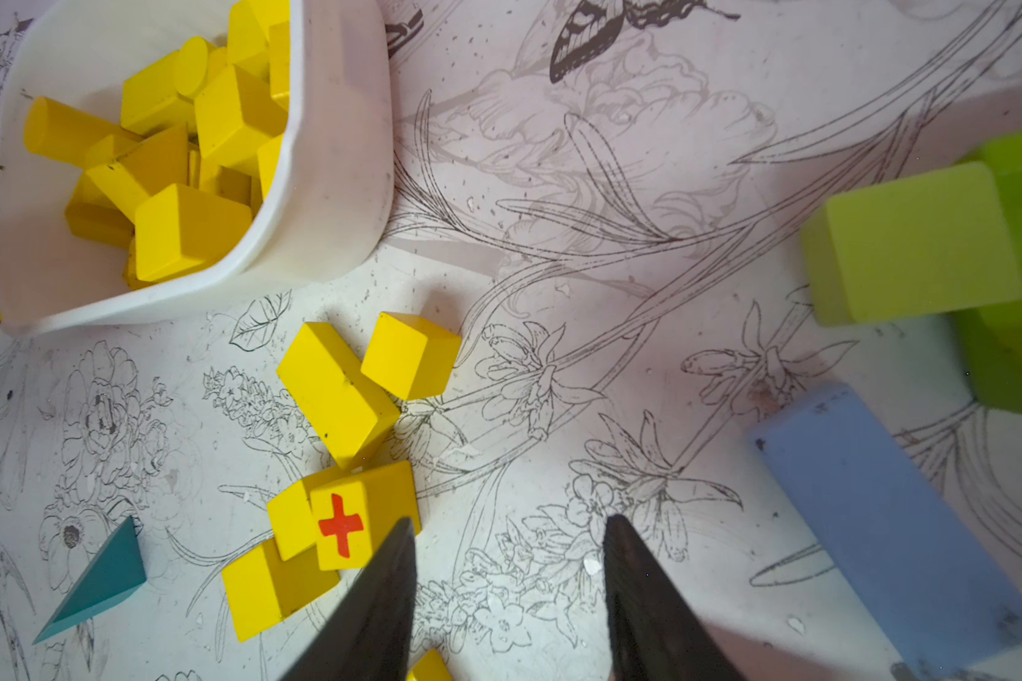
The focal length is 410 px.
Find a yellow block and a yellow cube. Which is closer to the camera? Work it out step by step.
Yellow block: at (349, 410), depth ≈ 17.8 cm
Yellow cube: at (410, 356), depth ≈ 15.4 cm
Comparison: 15.4 < 17.8
Closer to the camera: yellow cube
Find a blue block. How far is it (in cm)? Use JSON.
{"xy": [952, 613], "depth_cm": 9.7}
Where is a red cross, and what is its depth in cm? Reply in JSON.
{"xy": [341, 524], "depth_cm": 15.6}
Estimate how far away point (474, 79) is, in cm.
18.2
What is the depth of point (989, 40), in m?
0.113
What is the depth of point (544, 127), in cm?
16.7
